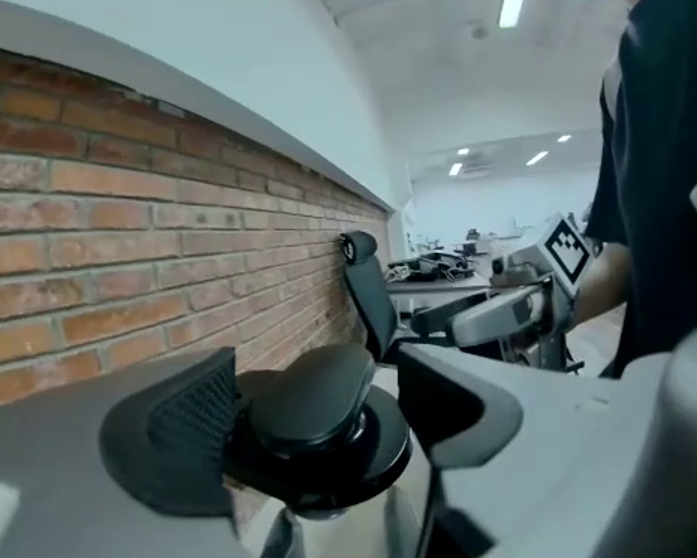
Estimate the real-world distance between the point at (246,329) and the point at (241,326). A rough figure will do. Approximately 2 centimetres
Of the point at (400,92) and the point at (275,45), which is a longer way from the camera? The point at (400,92)
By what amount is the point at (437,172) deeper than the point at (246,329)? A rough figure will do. Approximately 456 centimetres
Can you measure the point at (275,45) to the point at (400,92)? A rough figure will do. Approximately 276 centimetres
